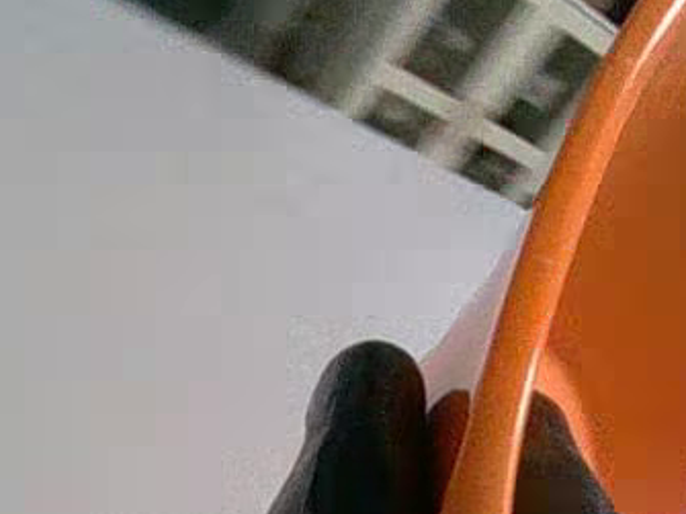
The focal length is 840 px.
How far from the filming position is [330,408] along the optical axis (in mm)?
80

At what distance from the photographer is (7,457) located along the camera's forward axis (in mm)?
225

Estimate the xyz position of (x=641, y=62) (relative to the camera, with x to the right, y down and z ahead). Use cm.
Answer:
(3.0, -1.9, 8.5)

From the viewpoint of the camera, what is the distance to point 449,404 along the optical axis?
8.1 cm

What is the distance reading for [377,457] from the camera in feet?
0.23

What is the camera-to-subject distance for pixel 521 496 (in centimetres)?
6.6

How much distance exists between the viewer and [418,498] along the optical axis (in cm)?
6.9

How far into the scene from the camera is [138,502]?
0.783 ft

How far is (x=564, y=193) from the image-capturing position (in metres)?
0.08

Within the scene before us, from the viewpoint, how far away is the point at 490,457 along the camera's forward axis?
6.4 cm

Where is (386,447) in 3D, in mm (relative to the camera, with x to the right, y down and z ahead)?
(4, 17, 72)

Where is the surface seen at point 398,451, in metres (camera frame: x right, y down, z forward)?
(0.005, 0.017, 0.072)
